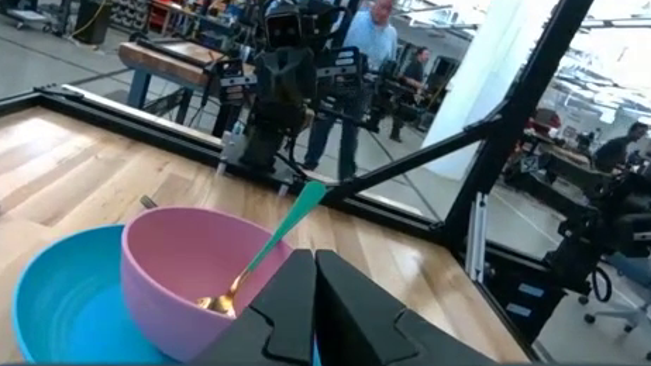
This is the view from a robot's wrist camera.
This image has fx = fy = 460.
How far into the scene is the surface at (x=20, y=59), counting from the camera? 11.5 ft
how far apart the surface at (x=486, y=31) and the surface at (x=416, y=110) 3.0 ft
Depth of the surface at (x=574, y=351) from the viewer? 9.3 ft
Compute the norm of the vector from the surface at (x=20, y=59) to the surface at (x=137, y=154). 12.2 ft
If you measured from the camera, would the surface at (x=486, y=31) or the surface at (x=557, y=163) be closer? the surface at (x=557, y=163)
